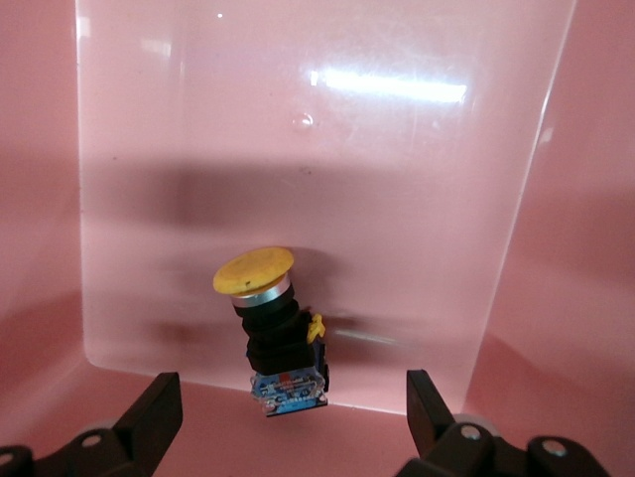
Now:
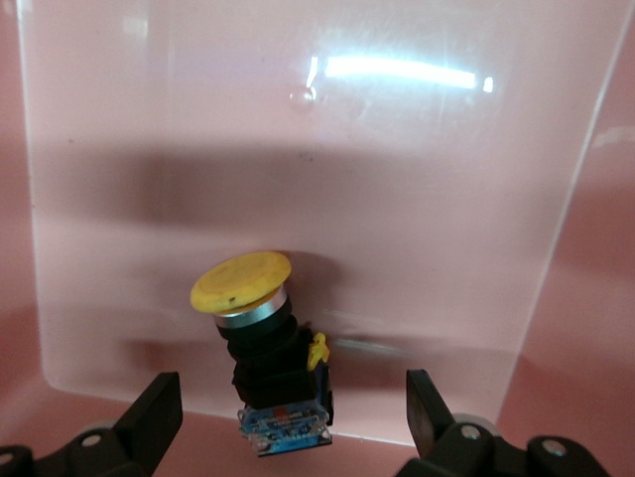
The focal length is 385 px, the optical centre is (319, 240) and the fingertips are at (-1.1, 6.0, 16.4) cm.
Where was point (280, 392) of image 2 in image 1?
[285, 359]
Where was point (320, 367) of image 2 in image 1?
[318, 343]
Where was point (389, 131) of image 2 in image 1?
[372, 150]
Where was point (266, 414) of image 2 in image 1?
[273, 380]
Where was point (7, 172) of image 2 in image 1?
[63, 183]
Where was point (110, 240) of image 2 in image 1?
[145, 239]
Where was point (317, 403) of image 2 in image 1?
[315, 370]
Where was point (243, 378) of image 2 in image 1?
[255, 349]
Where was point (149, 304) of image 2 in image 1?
[176, 291]
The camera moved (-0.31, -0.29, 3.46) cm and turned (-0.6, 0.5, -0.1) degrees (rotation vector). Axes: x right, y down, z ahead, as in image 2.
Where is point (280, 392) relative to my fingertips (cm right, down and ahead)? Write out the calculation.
Match in image 1: (285, 359)
Lens distortion: small
Without the rotation = (285, 359) rotated by (0.6, -0.5, 0.1) degrees = (282, 355)
Shift in y = 355 - 392 = -37 px
Pixels from centre = 355 - 240 = 115 px
Depth = (focal length * move down - pixels from centre * move ahead) / shift = (385 * (-0.29) - 115 * 3.46) / (-37) = (-111.65 - 397.9) / (-37) = -509.55 / (-37) = 13.8 cm
Right of the camera = (x - centre x) * depth / focal length = (280 - 319) * 13.8 / 385 = -1.4 cm
Down from the camera = (y - centre y) * depth / focal length = (392 - 240) * 13.8 / 385 = 5.4 cm
Offset = (right, down, depth) - fingertips = (-1.4, 5.4, 13.8) - (-1.1, 6.0, 16.4) = (-0.3, -0.6, -2.6) cm
Is that point where the fingertips would close? maybe
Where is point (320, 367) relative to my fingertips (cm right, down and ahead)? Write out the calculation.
Match in image 1: (318, 343)
Lens distortion: small
Without the rotation = (318, 343) rotated by (0.6, -0.5, 0.1) degrees = (314, 339)
Shift in y = 339 - 367 = -28 px
Pixels from centre = 339 - 240 = 99 px
Depth = (focal length * move down - pixels from centre * move ahead) / shift = (385 * (-0.29) - 99 * 3.46) / (-28) = (-111.65 - 342.54) / (-28) = -454.19 / (-28) = 16.2 cm
Right of the camera = (x - centre x) * depth / focal length = (320 - 319) * 16.2 / 385 = 0.0 cm
Down from the camera = (y - centre y) * depth / focal length = (367 - 240) * 16.2 / 385 = 5.3 cm
Offset = (right, down, depth) - fingertips = (0.0, 5.3, 16.2) - (-1.1, 6.0, 16.4) = (1.1, -0.7, -0.2) cm
Is that point where the fingertips would close? yes
